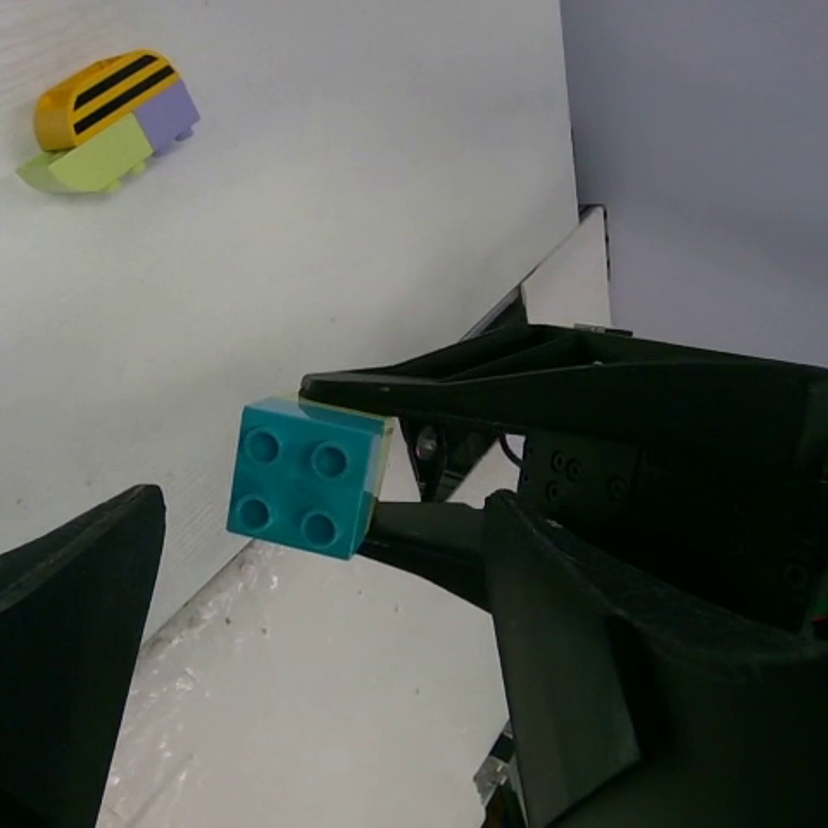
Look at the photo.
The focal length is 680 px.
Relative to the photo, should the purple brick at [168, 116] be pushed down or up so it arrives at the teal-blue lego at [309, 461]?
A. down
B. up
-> A
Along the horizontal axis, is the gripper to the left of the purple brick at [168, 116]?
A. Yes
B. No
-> B
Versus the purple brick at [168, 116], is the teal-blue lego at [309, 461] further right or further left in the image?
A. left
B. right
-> B
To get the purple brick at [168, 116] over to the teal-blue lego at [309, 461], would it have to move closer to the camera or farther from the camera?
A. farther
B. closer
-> B
